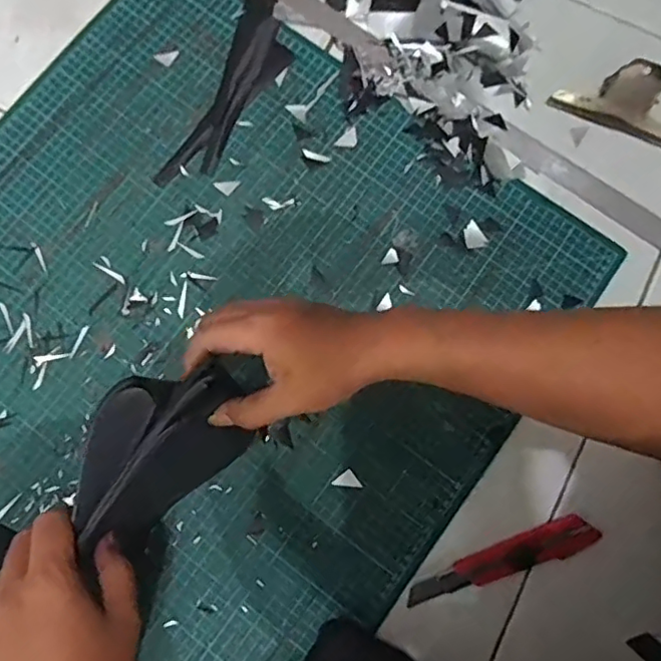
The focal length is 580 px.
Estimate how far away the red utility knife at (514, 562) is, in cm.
52.6
